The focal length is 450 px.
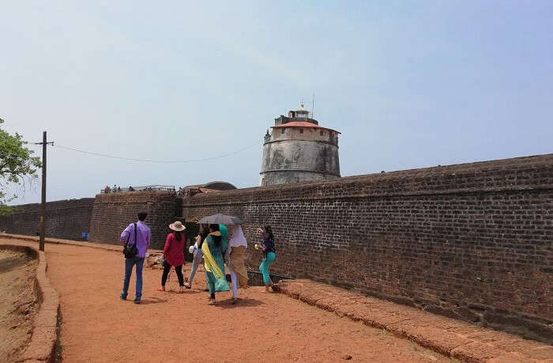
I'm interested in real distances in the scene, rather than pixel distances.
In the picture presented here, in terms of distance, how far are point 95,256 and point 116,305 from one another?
8.76 m

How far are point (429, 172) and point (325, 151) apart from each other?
24035 millimetres

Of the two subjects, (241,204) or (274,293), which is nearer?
(274,293)

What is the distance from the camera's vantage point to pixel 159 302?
7.98 m

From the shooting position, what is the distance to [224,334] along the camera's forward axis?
6066mm

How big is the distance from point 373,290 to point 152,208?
14.3 meters

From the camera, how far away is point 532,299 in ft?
22.2

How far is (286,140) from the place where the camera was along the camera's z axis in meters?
33.0

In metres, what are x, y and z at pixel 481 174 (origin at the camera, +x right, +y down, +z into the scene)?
(3.48, -0.12, 7.67)

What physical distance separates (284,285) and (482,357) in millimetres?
5181

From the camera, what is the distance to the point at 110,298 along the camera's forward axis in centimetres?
798

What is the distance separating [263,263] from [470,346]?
4.61 m

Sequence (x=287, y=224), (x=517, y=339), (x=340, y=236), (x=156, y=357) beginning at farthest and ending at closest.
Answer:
1. (x=287, y=224)
2. (x=340, y=236)
3. (x=517, y=339)
4. (x=156, y=357)

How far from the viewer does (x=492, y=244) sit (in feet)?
24.3

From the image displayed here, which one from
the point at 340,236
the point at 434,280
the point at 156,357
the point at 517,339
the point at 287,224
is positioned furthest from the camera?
the point at 287,224

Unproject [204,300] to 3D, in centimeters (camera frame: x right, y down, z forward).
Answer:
(-132, 218, 827)

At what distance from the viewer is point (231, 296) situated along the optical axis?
877 cm

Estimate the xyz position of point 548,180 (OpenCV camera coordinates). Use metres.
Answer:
(4.01, -0.01, 6.66)

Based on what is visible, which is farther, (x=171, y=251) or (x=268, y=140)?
(x=268, y=140)

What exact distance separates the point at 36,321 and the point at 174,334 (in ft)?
5.52

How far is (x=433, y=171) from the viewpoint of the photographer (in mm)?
8930

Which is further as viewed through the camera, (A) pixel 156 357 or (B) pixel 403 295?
(B) pixel 403 295

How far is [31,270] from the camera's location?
43.1 feet
